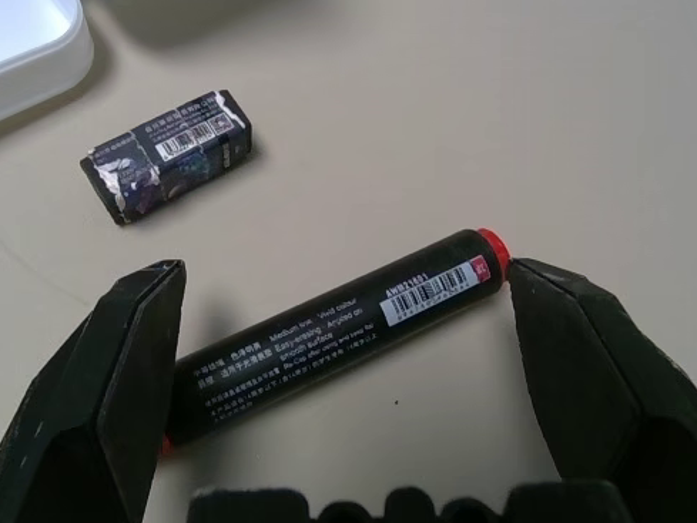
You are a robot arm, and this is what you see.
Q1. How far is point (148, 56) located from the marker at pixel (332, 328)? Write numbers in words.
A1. four inches

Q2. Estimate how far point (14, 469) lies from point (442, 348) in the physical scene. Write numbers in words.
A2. four inches

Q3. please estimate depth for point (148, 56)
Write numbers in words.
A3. six inches

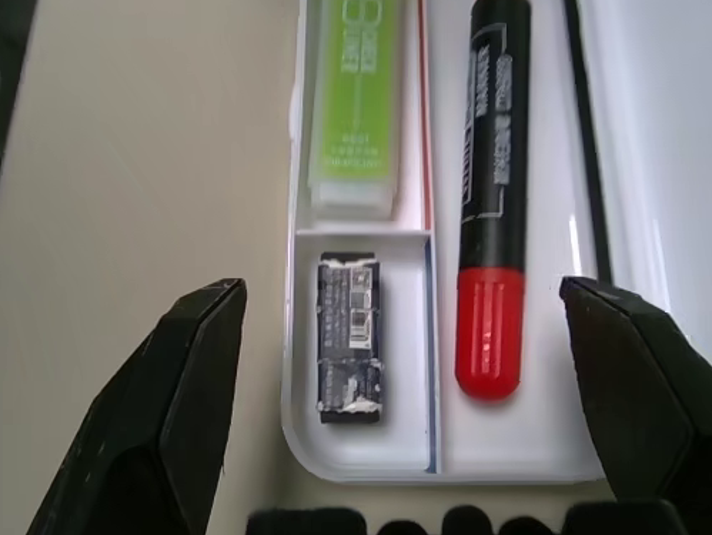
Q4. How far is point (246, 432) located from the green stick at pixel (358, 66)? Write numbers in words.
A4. four inches

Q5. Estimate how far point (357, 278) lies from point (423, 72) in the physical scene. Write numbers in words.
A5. three inches

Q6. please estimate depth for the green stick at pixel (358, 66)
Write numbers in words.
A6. six inches

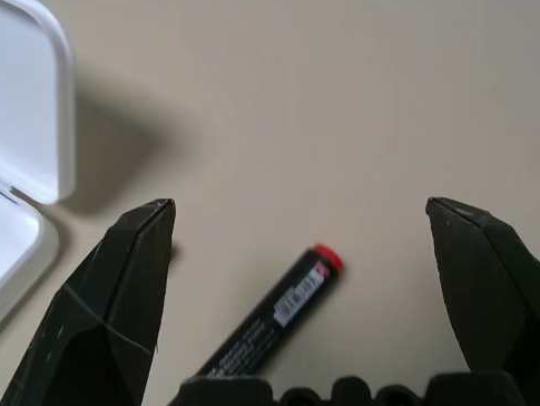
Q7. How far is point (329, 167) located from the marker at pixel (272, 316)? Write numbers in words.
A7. three inches

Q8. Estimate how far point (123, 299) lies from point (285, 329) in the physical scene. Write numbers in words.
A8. four inches

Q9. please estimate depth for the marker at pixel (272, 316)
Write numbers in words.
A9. seven inches

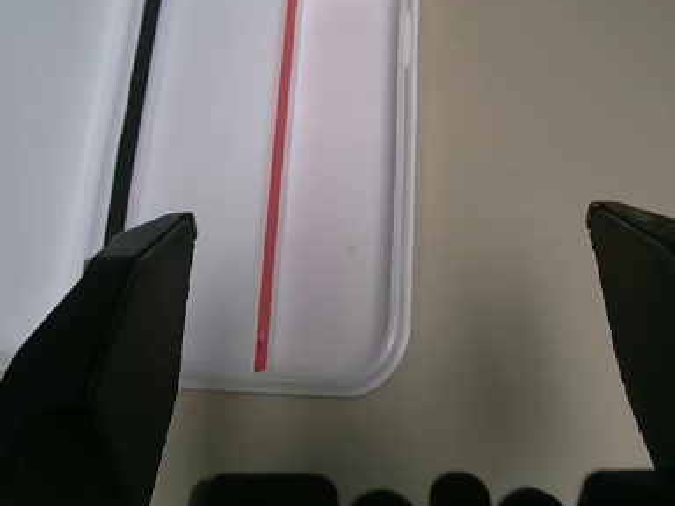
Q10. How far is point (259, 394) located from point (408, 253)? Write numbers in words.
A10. two inches

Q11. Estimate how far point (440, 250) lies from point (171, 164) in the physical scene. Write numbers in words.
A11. three inches

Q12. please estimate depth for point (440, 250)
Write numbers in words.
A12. eight inches

